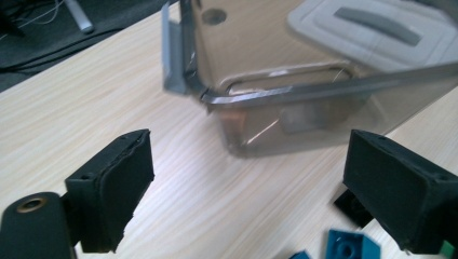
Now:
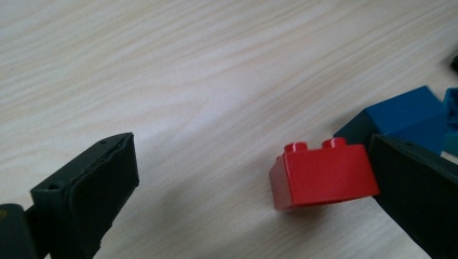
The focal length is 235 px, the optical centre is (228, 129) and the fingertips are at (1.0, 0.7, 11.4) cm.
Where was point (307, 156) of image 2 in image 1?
out of view
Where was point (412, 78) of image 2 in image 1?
[312, 219]
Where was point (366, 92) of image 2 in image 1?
[286, 235]
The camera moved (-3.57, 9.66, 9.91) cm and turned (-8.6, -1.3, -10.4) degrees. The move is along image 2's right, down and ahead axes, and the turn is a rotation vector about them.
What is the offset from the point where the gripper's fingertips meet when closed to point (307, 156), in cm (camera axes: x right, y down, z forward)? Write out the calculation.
Same point in image 1: out of view, so can't triangulate
Depth by eye: about 8.0 cm
Right of the camera = (x - centre x) * depth / focal length = (307 - 228) * 8.0 / 235 = 2.7 cm
Down from the camera = (y - centre y) * depth / focal length = (156 - 129) * 8.0 / 235 = 0.9 cm
Offset = (right, down, depth) - fingertips = (2.7, 0.9, 8.0) - (1.0, 0.7, 11.4) = (1.7, 0.2, -3.4) cm
If I closed now, would that point be between the fingertips? maybe
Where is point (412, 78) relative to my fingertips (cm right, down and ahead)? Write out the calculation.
Same point in image 1: (312, 219)
Lens distortion: small
With the camera's turn undone = (312, 219) rotated by (8.6, 1.3, 10.4) degrees = (300, 194)
Disparity in y = 194 - 78 = 116 px
Pixels from centre = 194 - 129 = 65 px
Depth = (focal length * move down - pixels from centre * move ahead) / disparity = (235 * 9.66 - 65 * 9.91) / 116 = (2270.1 - 644.15) / 116 = 1625.95 / 116 = 14.0 cm
Right of the camera = (x - centre x) * depth / focal length = (412 - 228) * 14.0 / 235 = 11.0 cm
Down from the camera = (y - centre y) * depth / focal length = (78 - 129) * 14.0 / 235 = -3.0 cm
Offset = (right, down, depth) - fingertips = (11.0, -3.0, 14.0) - (1.0, 0.7, 11.4) = (10.0, -3.7, 2.6) cm
If I closed now, would that point be between the fingertips? no
